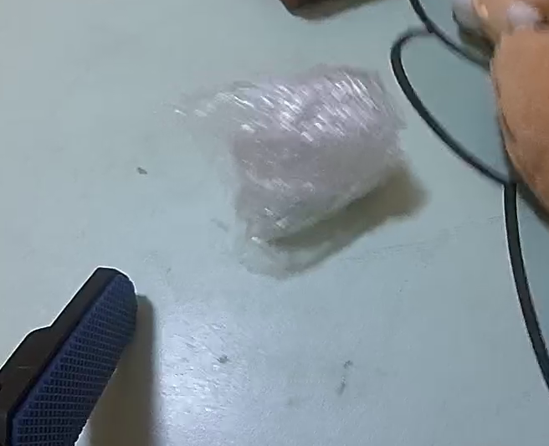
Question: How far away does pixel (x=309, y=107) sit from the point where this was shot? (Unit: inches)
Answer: 4.3 in

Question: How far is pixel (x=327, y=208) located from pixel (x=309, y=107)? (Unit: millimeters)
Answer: 24 mm

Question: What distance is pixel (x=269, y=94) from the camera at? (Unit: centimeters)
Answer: 11.1 cm

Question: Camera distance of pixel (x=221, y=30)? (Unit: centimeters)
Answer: 16.8 cm

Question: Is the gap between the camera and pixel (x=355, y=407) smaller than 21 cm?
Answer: yes

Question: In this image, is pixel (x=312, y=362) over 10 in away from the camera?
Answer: no

